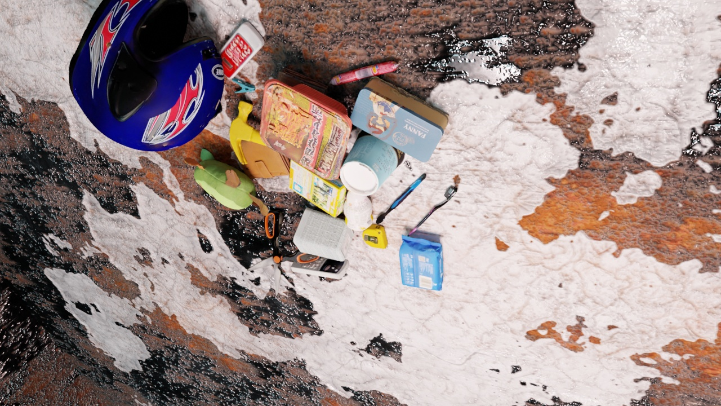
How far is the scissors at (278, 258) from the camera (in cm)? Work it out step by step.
Edges: (267, 212), (311, 262)
Physical span across the view ~ 17.0 cm
Span in the image = sqrt((311 - 267)**2 + (262 - 212)**2) = 67 px
Focal length ~ 520 px
Depth = focal length * physical span / span in the image = 520 * 17.0 / 67 = 131.9 cm
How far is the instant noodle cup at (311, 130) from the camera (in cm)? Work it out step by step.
Edges: (262, 104), (347, 146)
Physical span across the view ~ 18.3 cm
Span in the image = sqrt((347 - 262)**2 + (146 - 104)**2) = 95 px
Depth = focal length * physical span / span in the image = 520 * 18.3 / 95 = 100.2 cm
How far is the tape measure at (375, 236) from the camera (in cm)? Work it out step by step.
Edges: (362, 236), (386, 236)
Physical span across the view ~ 5.5 cm
Span in the image = 386 - 362 = 24 px
Depth = focal length * physical span / span in the image = 520 * 5.5 / 24 = 119.2 cm
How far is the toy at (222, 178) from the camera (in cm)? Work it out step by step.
Edges: (185, 158), (268, 213)
Physical span across the view ~ 23.2 cm
Span in the image = sqrt((268 - 185)**2 + (213 - 158)**2) = 100 px
Depth = focal length * physical span / span in the image = 520 * 23.2 / 100 = 120.6 cm
